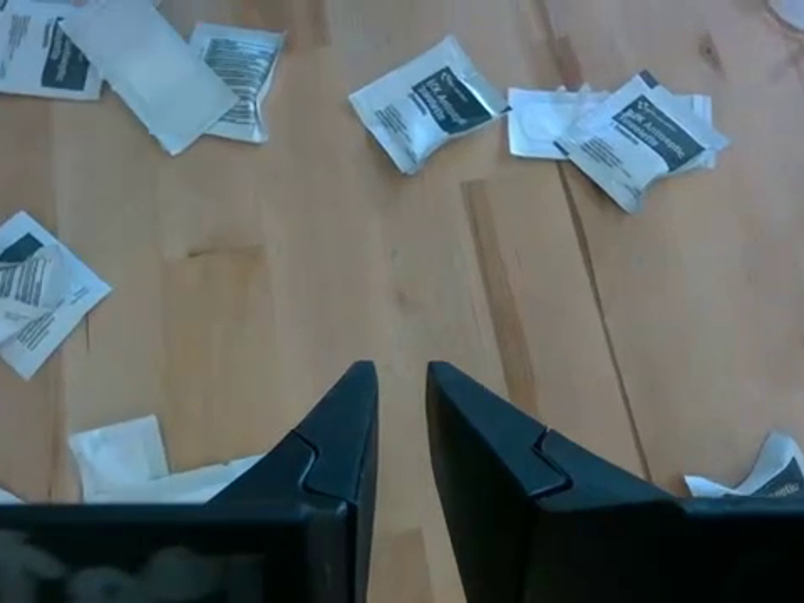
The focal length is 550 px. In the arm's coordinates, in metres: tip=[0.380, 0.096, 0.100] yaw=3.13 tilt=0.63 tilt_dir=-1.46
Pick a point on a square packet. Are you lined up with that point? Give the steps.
Square packet: pixel (637, 139)
Going straight down, the gripper lands at: (412, 418)
Gap right in the image ≈ 0.099 m
Gap up in the image ≈ 0.117 m
Image right, in the arm's axes = (cos(yaw), sin(yaw)) = (cos(3.13), sin(3.13)) = (-1.000, 0.012)
Image up, in the arm's axes = (-sin(yaw), cos(yaw)) = (-0.012, -1.000)
Move = gap right × image right + gap up × image up = 0.099 × (-1.000, 0.012) + 0.117 × (-0.012, -1.000) = (-0.100, -0.116) m
New position = tip + move = (0.380, 0.096) + (-0.100, -0.116) = (0.280, -0.020) m
Length of the move = √((-0.100)² + (-0.116)²) = 0.153 m
Lined up (within 0.02 m)? 0.153 ≥ 0.02, so no
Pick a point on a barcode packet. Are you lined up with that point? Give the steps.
Barcode packet: pixel (432, 101)
Going straight down, the gripper lands at: (412, 418)
Gap right in the image ≈ 0.011 m
Gap up in the image ≈ 0.139 m
Image right, in the arm's axes = (cos(yaw), sin(yaw)) = (cos(3.13), sin(3.13)) = (-1.000, 0.012)
Image up, in the arm's axes = (-sin(yaw), cos(yaw)) = (-0.012, -1.000)
Move = gap right × image right + gap up × image up = 0.011 × (-1.000, 0.012) + 0.139 × (-0.012, -1.000) = (-0.013, -0.139) m
New position = tip + move = (0.380, 0.096) + (-0.013, -0.139) = (0.367, -0.043) m
Length of the move = √((-0.013)² + (-0.139)²) = 0.140 m
Lined up (within 0.02 m)? 0.140 ≥ 0.02, so no
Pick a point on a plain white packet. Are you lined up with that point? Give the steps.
Plain white packet: pixel (175, 92)
Going straight down, the gripper lands at: (412, 418)
Gap right in the image ≈ -0.106 m
Gap up in the image ≈ 0.145 m
Image right, in the arm's axes = (cos(yaw), sin(yaw)) = (cos(3.13), sin(3.13)) = (-1.000, 0.012)
Image up, in the arm's axes = (-sin(yaw), cos(yaw)) = (-0.012, -1.000)
Move = gap right × image right + gap up × image up = -0.106 × (-1.000, 0.012) + 0.145 × (-0.012, -1.000) = (0.104, -0.146) m
New position = tip + move = (0.380, 0.096) + (0.104, -0.146) = (0.484, -0.050) m
Length of the move = √(0.104² + (-0.146)²) = 0.179 m
Lined up (within 0.02 m)? 0.179 ≥ 0.02, so no
